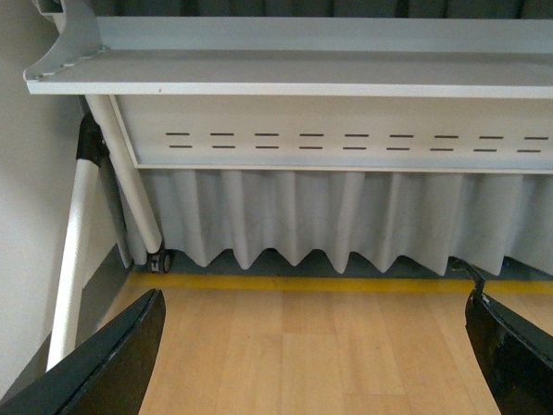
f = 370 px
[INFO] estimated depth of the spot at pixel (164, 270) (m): 0.941
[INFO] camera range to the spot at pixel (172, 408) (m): 0.645
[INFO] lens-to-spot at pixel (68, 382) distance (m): 0.065
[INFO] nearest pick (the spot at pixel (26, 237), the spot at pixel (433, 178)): spot at pixel (26, 237)
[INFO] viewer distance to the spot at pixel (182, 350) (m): 0.757
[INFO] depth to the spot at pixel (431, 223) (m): 0.845
